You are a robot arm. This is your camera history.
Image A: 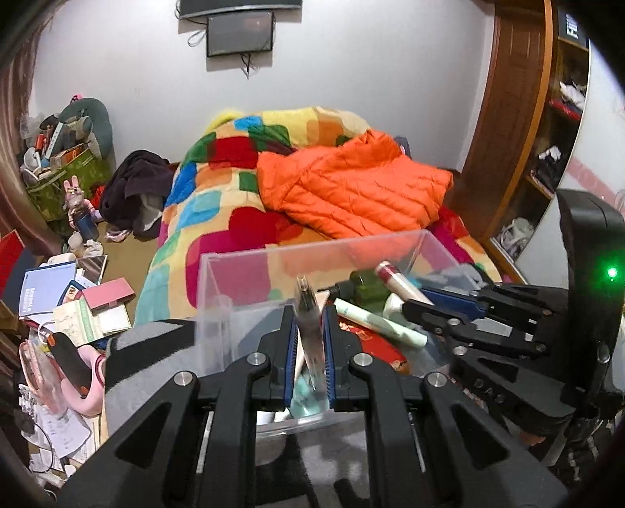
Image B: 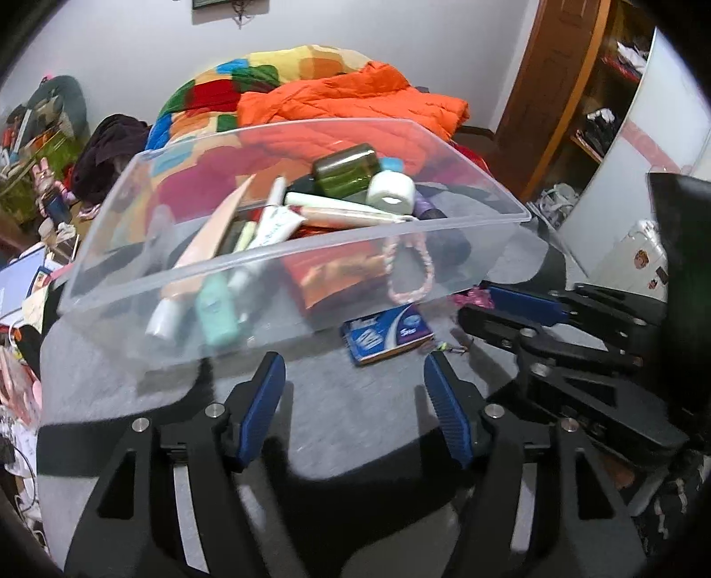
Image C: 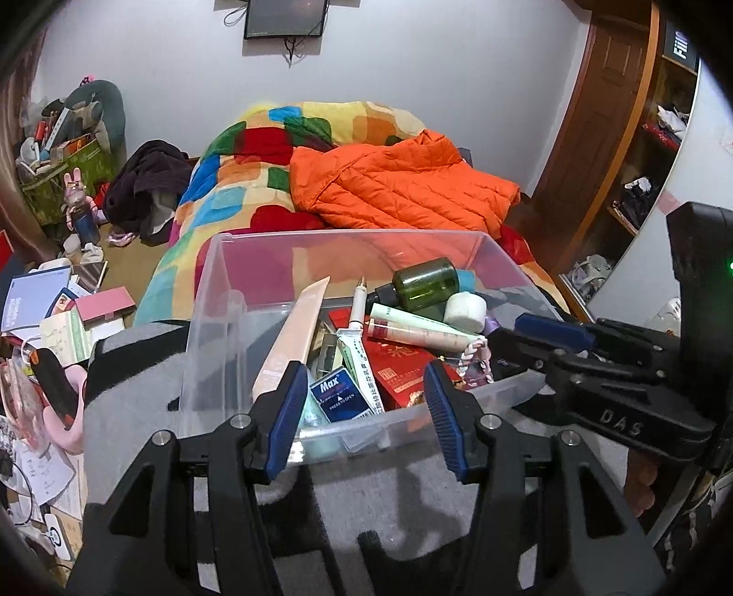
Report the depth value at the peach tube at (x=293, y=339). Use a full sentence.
The camera is separated from the peach tube at (x=293, y=339) by 20.1 cm.
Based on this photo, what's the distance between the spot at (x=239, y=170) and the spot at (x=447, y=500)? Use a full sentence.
The distance of the spot at (x=239, y=170) from the spot at (x=447, y=500) is about 71.2 cm.
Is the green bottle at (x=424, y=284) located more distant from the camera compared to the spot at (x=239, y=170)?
No
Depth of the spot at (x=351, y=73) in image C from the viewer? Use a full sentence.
The estimated depth of the spot at (x=351, y=73) in image C from the camera is 120.1 cm.
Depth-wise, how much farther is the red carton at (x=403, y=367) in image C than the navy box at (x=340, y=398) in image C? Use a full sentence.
The depth gap between the navy box at (x=340, y=398) in image C and the farther red carton at (x=403, y=367) in image C is 3.0 cm.
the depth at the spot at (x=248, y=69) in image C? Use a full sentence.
The distance between the lens and the spot at (x=248, y=69) in image C is 103.1 cm.
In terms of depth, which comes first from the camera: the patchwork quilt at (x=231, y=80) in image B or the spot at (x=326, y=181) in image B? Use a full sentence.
Of the two, the patchwork quilt at (x=231, y=80) in image B and the spot at (x=326, y=181) in image B, the one nearest the camera is the spot at (x=326, y=181) in image B.
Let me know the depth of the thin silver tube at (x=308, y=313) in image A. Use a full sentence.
The thin silver tube at (x=308, y=313) in image A has a depth from the camera of 9.8 cm.
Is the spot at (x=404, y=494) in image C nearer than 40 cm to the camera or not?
Yes
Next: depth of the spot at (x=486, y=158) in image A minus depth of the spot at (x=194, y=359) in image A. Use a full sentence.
Seen from the camera, the spot at (x=486, y=158) in image A lies further off than the spot at (x=194, y=359) in image A by about 147.7 cm.
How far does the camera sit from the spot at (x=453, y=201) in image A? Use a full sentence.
The distance between the camera and the spot at (x=453, y=201) in image A comes out to 185.9 cm.
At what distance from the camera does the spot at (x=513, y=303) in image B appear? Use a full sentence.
The spot at (x=513, y=303) in image B is at a depth of 15.2 cm.
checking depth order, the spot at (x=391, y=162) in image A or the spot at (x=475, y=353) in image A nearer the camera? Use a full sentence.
Of the spot at (x=391, y=162) in image A and the spot at (x=475, y=353) in image A, the shallower in depth is the spot at (x=475, y=353) in image A.
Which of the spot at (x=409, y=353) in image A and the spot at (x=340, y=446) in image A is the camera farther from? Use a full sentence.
Between the spot at (x=409, y=353) in image A and the spot at (x=340, y=446) in image A, the one lying at greater depth is the spot at (x=409, y=353) in image A.
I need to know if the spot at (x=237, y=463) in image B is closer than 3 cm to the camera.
No
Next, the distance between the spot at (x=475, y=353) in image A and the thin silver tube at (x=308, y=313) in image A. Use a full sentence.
The distance of the spot at (x=475, y=353) in image A from the thin silver tube at (x=308, y=313) in image A is about 9.1 cm.
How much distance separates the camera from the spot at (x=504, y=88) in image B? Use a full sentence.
The spot at (x=504, y=88) in image B lies at roughly 159.6 cm from the camera.
